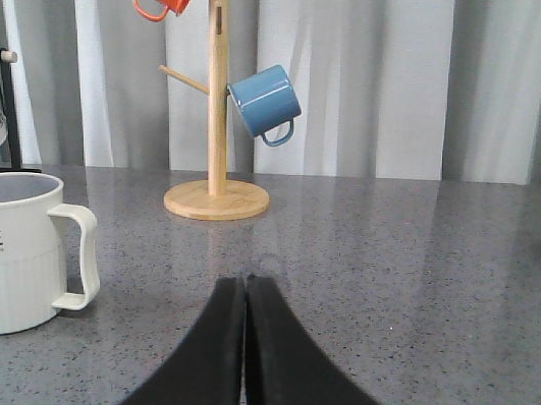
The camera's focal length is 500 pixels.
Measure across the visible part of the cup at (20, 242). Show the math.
Actual size ≈ 12.1 cm
Endpoints: (8, 173), (36, 326)
Apparent size = √((36 - 8)² + (326 - 173)²) = 156 px
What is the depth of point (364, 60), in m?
0.730
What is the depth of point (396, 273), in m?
0.456
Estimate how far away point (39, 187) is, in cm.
39.2
